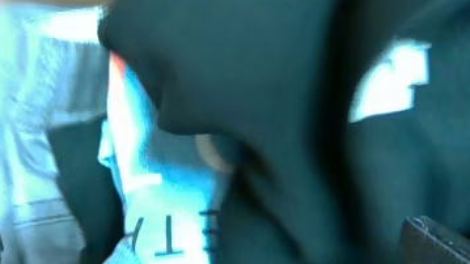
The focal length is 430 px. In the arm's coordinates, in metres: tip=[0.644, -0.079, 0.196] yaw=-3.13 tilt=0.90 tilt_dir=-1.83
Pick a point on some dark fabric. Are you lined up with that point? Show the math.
Dark fabric: at (249, 26)
Spot straight below the gripper: (148, 250)
Error right in the picture ≈ 0.019 m
Error up in the picture ≈ 0.062 m
Picture right, in the arm's axes = (cos(yaw), sin(yaw)) = (cos(-3.13), sin(-3.13)) = (-1.000, -0.012)
Picture up, in the arm's axes = (-sin(yaw), cos(yaw)) = (0.012, -1.000)
Move = error right × picture right + error up × picture up = 0.019 × (-1.000, -0.012) + 0.062 × (0.012, -1.000) = (-0.018, -0.062) m
Goal = tip + move = (0.644, -0.079) + (-0.018, -0.062) = (0.626, -0.141) m
Length of the move = √((-0.018)² + (-0.062)²) = 0.065 m
Lined up (within 0.02 m)? 0.065 ≥ 0.02, so no
